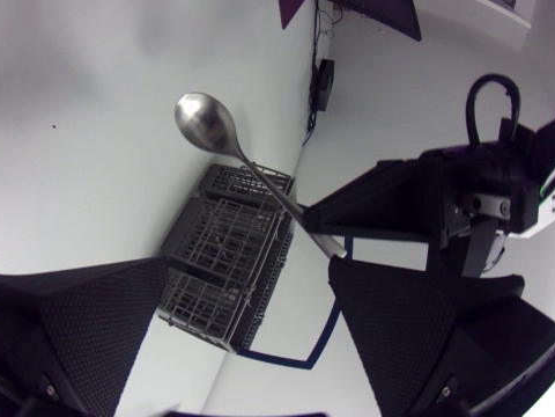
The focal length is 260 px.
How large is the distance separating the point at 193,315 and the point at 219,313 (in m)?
0.026

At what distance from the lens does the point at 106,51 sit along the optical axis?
0.140 meters

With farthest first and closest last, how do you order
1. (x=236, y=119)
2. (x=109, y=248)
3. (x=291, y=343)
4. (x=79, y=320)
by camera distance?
(x=291, y=343)
(x=236, y=119)
(x=109, y=248)
(x=79, y=320)

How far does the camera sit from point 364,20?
1.561 meters

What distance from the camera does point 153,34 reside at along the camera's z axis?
6.97 inches

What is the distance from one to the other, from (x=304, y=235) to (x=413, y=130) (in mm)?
698

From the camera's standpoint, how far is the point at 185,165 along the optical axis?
0.295m

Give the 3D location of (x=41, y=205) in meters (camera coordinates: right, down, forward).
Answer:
(-0.159, 0.001, 0.125)

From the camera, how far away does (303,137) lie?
0.985 m

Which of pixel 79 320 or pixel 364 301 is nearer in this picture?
pixel 79 320

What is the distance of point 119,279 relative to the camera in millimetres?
61

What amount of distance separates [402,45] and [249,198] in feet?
5.735

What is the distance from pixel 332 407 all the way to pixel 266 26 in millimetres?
964

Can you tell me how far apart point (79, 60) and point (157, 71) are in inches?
3.51

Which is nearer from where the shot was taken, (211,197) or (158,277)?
(158,277)

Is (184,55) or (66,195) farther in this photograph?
(184,55)

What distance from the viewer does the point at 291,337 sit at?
0.720m

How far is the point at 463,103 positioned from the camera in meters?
1.096

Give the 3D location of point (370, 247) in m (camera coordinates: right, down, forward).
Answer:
(0.304, 0.127, 0.815)

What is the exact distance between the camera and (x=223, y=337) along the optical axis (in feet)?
0.733

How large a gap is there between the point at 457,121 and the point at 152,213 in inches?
54.10

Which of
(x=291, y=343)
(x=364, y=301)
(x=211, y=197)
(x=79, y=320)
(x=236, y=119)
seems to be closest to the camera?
(x=79, y=320)

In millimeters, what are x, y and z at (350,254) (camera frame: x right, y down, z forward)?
(97, 60, 333)
